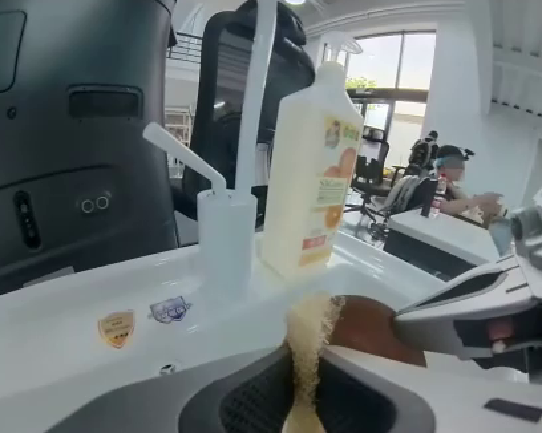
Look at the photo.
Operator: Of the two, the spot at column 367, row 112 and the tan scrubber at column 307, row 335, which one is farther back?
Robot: The more distant is the spot at column 367, row 112.
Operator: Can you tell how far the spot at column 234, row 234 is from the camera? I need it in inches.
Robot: It's 7.4 inches away.
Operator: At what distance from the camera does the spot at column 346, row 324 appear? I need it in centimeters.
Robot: I'd say 13.2 centimeters.
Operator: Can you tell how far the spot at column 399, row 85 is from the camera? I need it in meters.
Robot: The depth is 3.908 meters.
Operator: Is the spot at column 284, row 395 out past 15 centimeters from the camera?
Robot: no
